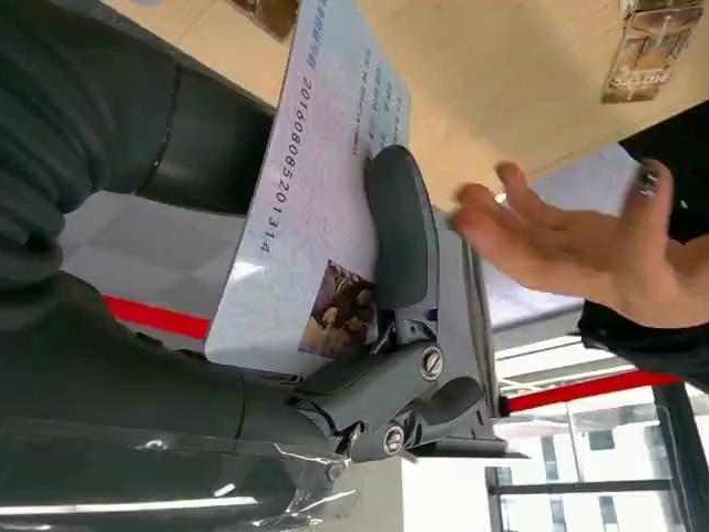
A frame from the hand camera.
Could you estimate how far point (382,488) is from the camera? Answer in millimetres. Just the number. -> 3095
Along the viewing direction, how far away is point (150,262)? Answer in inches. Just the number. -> 103.2
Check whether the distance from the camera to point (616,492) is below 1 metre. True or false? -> false
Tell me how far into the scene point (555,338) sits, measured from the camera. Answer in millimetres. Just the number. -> 3317
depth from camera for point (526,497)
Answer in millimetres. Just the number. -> 3533
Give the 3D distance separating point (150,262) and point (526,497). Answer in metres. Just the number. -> 3.121
